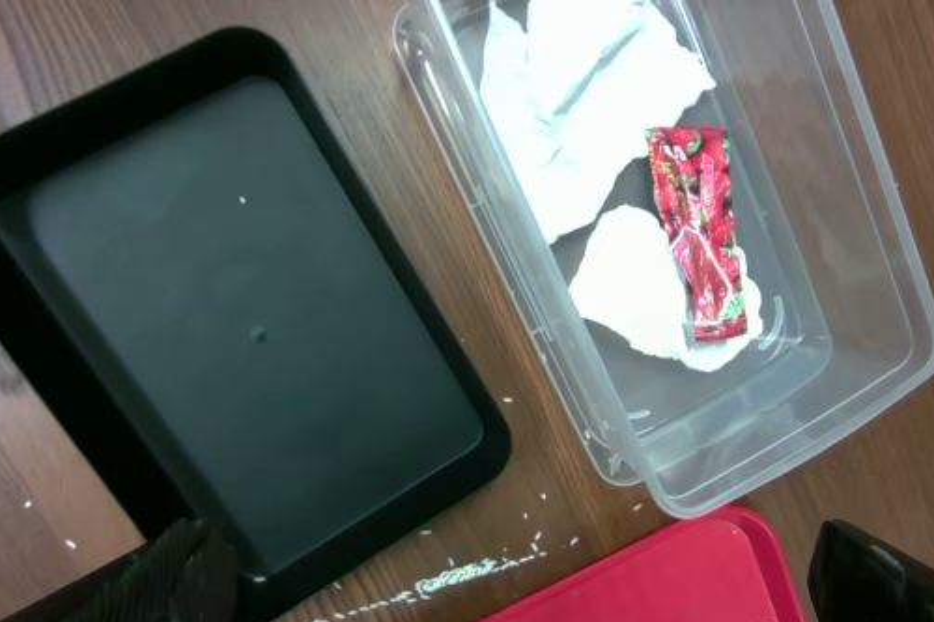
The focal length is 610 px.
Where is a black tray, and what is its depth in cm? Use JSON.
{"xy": [232, 316], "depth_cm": 34.0}
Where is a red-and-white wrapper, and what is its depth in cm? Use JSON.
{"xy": [697, 234], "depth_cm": 37.4}
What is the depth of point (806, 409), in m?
0.356
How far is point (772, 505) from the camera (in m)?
0.429
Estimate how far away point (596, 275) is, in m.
0.367
